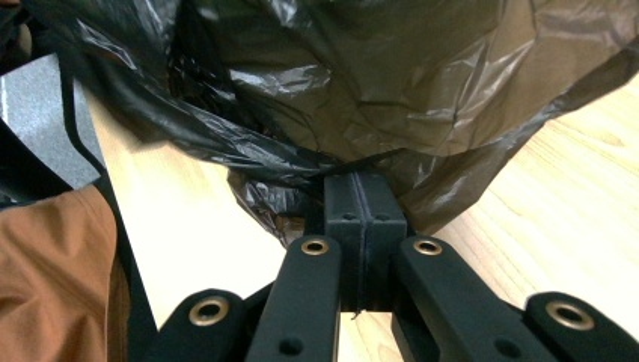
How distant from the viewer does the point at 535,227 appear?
21.8 centimetres

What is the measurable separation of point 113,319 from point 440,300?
30.0cm

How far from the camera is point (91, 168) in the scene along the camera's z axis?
114.1 centimetres

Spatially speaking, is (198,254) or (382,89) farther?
(198,254)

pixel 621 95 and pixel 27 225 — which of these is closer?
pixel 621 95

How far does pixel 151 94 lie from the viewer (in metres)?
0.09

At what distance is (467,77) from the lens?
103 millimetres

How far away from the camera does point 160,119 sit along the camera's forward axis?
0.09 m

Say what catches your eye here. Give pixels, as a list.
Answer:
- crumpled black bag (362, 83)

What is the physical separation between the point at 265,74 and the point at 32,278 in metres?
0.32

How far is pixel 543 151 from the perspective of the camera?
242mm

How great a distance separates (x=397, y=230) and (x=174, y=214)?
0.24 metres

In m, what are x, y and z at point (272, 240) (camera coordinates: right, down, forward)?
(-0.035, 0.045, 0.246)

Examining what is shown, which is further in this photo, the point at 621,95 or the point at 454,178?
the point at 621,95

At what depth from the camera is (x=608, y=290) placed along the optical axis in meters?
0.19

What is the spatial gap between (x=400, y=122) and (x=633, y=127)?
23.8 cm

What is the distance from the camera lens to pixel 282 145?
4.02 inches

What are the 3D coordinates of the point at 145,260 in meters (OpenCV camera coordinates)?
(-0.137, 0.063, 0.258)
